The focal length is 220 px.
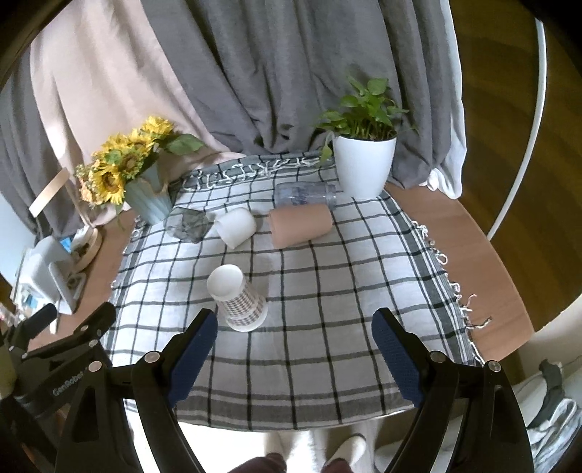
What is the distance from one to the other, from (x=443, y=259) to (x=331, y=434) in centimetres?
76.2

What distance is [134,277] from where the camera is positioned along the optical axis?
1.356 feet

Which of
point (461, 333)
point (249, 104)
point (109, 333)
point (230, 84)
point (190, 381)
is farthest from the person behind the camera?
point (249, 104)

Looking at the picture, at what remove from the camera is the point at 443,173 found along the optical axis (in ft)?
1.565

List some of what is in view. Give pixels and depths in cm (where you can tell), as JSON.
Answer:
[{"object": "green plant", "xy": [369, 114], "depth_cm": 35.3}, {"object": "brown wooden table", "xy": [474, 247], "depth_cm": 36.7}, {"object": "clear faceted glass tumbler", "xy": [189, 222]}, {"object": "plain white cup", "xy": [236, 228], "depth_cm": 40.2}, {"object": "black-and-white checked cloth", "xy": [308, 310], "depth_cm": 33.6}, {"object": "brown-and-grey houndstooth band", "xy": [238, 298]}]

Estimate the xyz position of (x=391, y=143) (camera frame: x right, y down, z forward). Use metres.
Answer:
(0.194, -0.212, 0.380)

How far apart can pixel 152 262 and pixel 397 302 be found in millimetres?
501

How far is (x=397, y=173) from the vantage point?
506 millimetres

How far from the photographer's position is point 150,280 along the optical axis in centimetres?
40.6

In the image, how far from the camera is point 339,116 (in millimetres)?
366

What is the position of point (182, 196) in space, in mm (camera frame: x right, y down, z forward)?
(-337, -160, 600)

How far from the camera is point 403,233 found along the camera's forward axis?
0.407 meters

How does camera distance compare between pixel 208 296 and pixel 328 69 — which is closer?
pixel 208 296

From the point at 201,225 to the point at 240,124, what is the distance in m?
0.278

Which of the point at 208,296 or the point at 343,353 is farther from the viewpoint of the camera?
the point at 208,296

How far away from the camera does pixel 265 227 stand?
465 millimetres

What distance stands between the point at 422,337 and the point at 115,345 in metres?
0.549

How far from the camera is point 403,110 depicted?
0.375 meters
